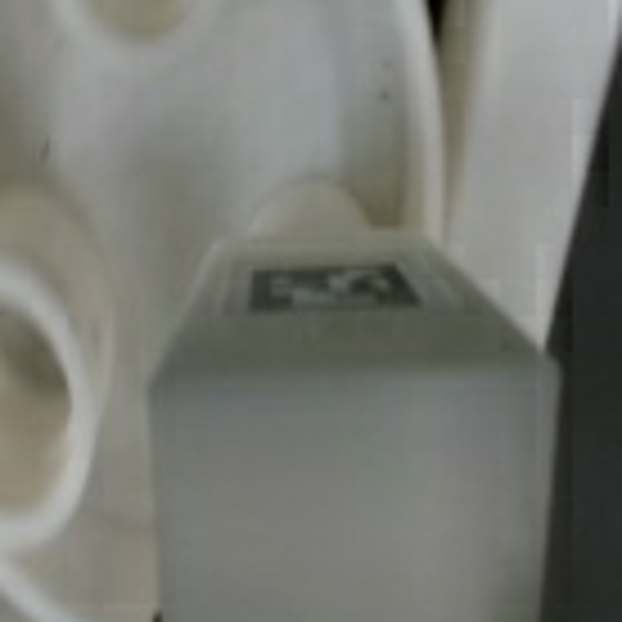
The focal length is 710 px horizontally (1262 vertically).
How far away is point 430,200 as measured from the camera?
0.411 feet

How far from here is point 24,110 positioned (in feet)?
0.47

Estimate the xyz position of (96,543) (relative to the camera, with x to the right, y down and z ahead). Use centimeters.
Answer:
(-4.7, 2.9, 15.5)

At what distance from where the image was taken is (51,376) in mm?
161

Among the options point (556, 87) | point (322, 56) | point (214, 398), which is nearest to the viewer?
point (214, 398)

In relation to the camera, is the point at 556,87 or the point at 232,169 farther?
the point at 232,169

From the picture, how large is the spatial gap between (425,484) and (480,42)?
60 mm

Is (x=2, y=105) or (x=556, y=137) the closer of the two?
(x=556, y=137)

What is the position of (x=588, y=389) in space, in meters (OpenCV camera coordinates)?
(0.064, 0.010, 0.166)

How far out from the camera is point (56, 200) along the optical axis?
0.15 m

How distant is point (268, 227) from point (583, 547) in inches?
3.65

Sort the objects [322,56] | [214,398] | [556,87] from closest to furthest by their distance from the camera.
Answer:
[214,398], [556,87], [322,56]

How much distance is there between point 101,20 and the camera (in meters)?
0.13

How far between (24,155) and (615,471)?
14.0cm

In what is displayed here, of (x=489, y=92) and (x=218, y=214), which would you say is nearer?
(x=489, y=92)

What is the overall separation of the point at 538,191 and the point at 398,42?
28 mm

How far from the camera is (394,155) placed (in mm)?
135

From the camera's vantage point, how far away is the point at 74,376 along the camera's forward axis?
0.453ft

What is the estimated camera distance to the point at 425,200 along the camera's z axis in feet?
0.41

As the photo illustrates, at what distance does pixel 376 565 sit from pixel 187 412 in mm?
21

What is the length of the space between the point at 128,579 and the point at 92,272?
0.124 ft

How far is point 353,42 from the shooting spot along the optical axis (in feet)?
0.44

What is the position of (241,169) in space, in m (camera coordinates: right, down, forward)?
(-0.014, -0.016, 0.146)
